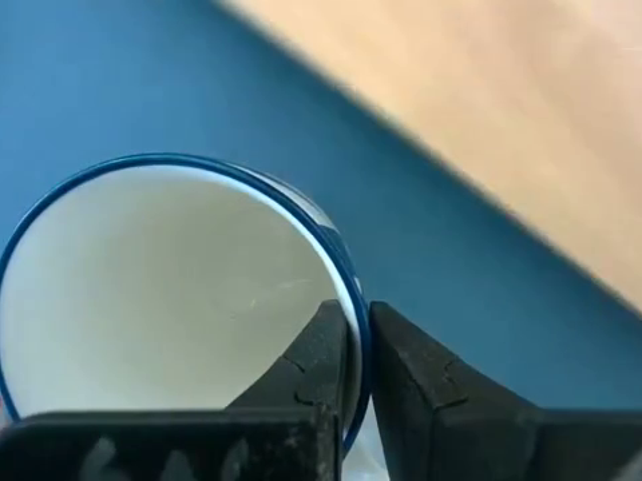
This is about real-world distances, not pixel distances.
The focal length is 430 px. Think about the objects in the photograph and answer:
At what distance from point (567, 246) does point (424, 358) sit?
14.3cm

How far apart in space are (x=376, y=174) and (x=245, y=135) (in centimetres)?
6.7

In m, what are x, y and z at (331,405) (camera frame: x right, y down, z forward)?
(0.001, 0.022, 0.058)

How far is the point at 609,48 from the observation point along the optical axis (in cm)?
17.0

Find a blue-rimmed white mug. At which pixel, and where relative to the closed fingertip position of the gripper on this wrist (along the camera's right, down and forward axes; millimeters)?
(165,294), offset (-54, -5, 15)

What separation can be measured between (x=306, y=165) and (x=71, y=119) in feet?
0.379

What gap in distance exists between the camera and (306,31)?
16.5cm

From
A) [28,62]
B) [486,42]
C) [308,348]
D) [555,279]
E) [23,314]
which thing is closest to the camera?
[308,348]

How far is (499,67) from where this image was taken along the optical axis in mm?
170

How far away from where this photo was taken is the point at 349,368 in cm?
8.7

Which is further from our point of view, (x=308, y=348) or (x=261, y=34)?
(x=261, y=34)

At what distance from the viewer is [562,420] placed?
1.38 inches

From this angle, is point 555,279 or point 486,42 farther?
point 555,279

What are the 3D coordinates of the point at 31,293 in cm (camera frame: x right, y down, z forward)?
(-7.4, 1.4, 11.0)

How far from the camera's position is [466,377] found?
67mm

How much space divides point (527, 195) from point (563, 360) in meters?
0.112

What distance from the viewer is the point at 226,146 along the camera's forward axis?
8.31 inches

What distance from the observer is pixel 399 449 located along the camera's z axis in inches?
2.84
